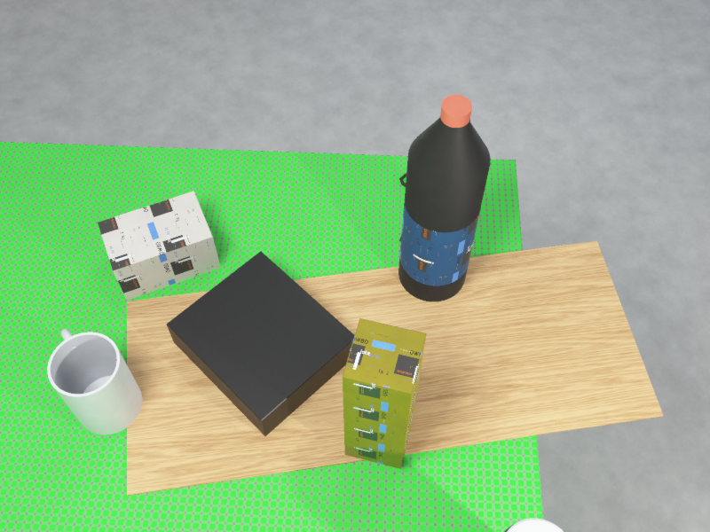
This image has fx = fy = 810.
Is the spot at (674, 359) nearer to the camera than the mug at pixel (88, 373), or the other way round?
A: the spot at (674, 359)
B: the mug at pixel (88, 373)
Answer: B: the mug at pixel (88, 373)
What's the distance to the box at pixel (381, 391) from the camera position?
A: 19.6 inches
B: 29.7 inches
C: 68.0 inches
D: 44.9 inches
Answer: B: 29.7 inches
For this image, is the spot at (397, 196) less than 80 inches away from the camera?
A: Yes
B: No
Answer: A: Yes
